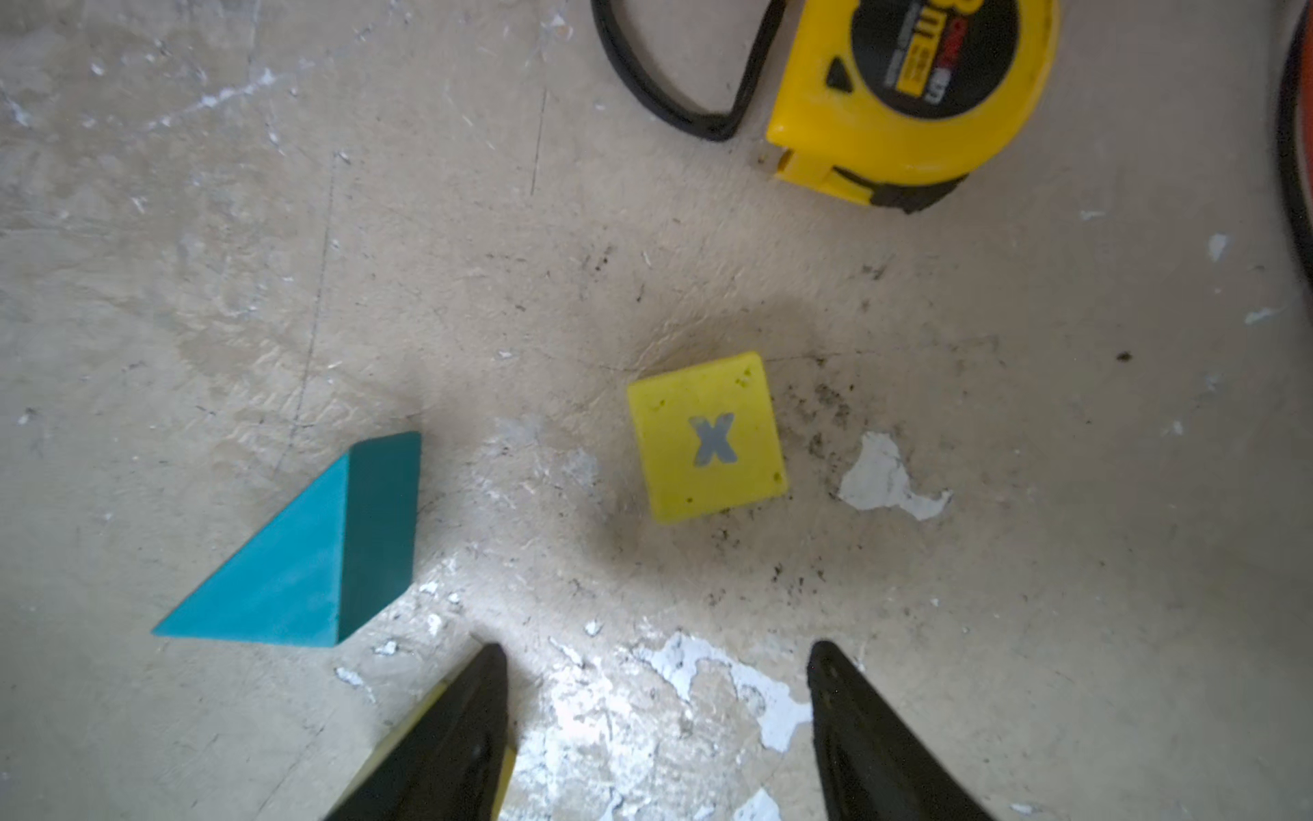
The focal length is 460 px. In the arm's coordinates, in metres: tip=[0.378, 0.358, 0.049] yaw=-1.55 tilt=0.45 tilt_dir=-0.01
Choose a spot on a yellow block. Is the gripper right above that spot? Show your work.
Yellow block: pixel (704, 417)
Spot straight below the gripper: (648, 599)
Gap right in the picture ≈ 0.012 m
Gap up in the picture ≈ 0.049 m
Picture right, in the arm's axes = (cos(yaw), sin(yaw)) = (cos(-1.55), sin(-1.55)) = (0.021, -1.000)
Picture up, in the arm's axes = (-sin(yaw), cos(yaw)) = (1.000, 0.021)
Move = gap right × picture right + gap up × picture up = 0.012 × (0.021, -1.000) + 0.049 × (1.000, 0.021) = (0.049, -0.011) m
Target = tip + move = (0.378, 0.358) + (0.049, -0.011) = (0.427, 0.347) m
Length of the move = √(0.049² + (-0.011)²) = 0.050 m
Lined up (within 0.02 m)? 0.050 ≥ 0.02, so no
